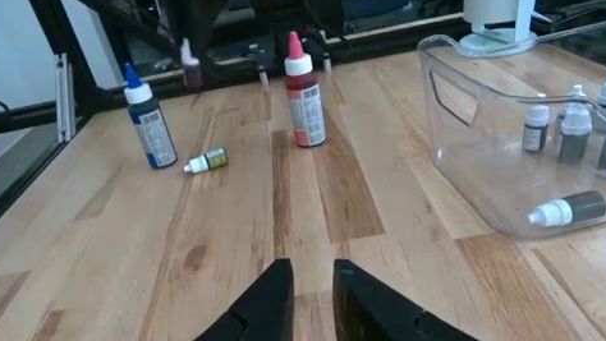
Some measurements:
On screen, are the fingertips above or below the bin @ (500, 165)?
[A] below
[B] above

[A] below

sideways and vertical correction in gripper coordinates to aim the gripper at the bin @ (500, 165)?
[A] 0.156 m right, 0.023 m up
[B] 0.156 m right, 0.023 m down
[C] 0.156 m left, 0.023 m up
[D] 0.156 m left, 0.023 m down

[B] 0.156 m right, 0.023 m down

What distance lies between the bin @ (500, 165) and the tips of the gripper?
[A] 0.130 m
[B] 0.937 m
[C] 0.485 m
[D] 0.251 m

[D] 0.251 m

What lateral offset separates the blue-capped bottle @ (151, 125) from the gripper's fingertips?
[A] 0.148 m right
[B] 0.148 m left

[B] 0.148 m left

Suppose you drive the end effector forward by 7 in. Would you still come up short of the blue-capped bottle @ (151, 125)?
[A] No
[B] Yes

[B] Yes

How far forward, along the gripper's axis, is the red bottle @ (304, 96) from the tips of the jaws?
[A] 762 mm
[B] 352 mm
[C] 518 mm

[B] 352 mm

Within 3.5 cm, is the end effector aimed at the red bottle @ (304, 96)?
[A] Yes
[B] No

[A] Yes

